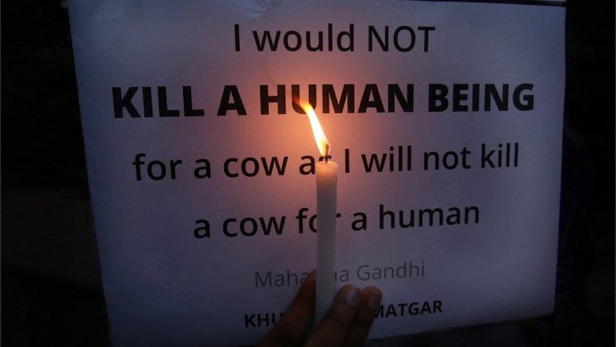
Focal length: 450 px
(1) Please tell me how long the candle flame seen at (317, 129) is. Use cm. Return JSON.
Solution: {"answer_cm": 3}
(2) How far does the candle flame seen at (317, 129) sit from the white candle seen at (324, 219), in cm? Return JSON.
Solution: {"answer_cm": 6}
